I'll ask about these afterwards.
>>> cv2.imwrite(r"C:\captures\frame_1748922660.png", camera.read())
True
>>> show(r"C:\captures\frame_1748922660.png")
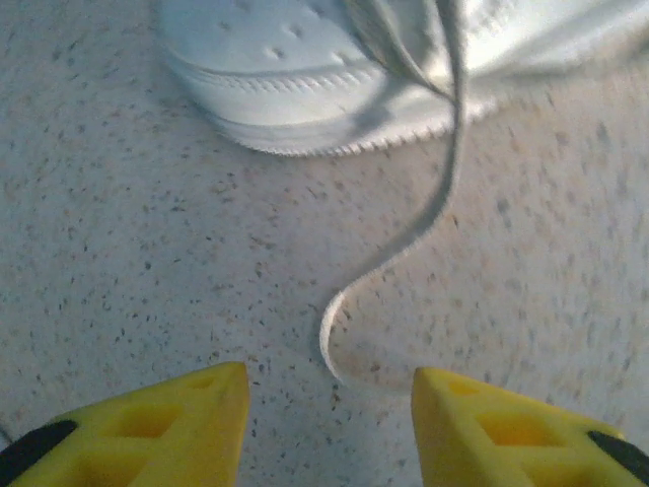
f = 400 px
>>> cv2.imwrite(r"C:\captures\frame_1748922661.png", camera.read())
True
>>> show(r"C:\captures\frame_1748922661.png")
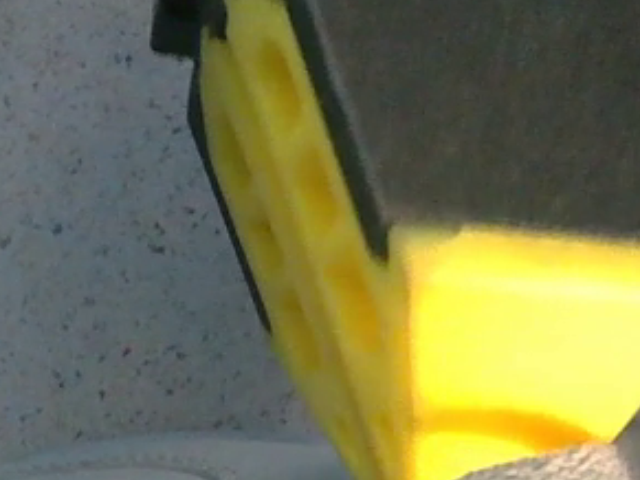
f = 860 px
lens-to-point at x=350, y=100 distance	7.2 cm
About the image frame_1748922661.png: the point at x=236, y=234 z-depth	11.7 cm
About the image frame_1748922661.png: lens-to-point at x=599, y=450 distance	8.5 cm
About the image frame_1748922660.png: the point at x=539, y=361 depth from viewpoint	13.3 cm
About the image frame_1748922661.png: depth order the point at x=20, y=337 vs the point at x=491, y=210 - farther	the point at x=20, y=337
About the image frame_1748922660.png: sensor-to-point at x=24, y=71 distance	18.8 cm
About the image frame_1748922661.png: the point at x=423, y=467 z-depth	8.3 cm
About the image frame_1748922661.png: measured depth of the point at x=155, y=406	23.6 cm
